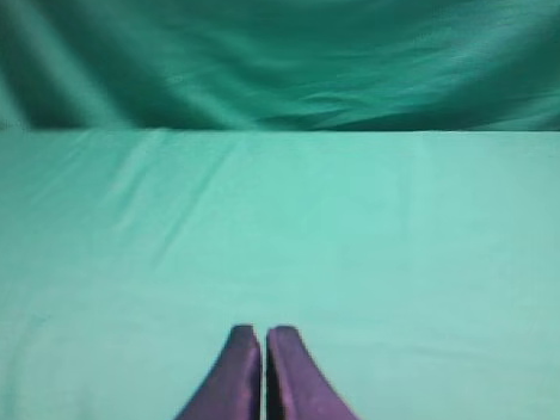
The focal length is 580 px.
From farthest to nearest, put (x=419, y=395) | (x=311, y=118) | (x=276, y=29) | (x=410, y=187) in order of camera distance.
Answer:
1. (x=311, y=118)
2. (x=276, y=29)
3. (x=410, y=187)
4. (x=419, y=395)

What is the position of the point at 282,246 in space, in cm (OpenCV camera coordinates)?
(0.2, 3.4, 54.6)

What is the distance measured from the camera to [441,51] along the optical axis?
67.5 cm

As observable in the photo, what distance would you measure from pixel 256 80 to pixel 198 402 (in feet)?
2.320

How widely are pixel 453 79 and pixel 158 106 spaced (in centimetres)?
40.0

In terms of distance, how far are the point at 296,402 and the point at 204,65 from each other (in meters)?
0.726

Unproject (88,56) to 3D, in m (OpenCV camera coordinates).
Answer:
(-0.268, -0.215, 0.811)

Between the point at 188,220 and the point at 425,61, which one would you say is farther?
the point at 425,61

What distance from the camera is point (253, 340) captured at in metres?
0.107

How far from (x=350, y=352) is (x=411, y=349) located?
43 mm

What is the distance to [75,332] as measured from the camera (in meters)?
0.486

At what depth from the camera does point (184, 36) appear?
2.470ft

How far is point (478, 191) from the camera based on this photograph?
0.583m

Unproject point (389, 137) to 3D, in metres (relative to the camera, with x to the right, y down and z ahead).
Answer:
(0.130, -0.086, 0.697)

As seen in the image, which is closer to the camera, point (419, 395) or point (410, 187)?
point (419, 395)

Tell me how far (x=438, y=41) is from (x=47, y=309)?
0.500 metres

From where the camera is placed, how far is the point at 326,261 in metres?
0.521

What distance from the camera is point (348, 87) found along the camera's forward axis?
73.2 cm

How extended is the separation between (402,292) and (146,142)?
440 millimetres

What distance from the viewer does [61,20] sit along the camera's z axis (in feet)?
2.591

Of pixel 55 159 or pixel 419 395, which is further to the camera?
pixel 55 159

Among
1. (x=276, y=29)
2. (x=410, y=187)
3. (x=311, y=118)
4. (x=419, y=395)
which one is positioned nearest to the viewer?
(x=419, y=395)

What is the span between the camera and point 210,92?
2.595 ft
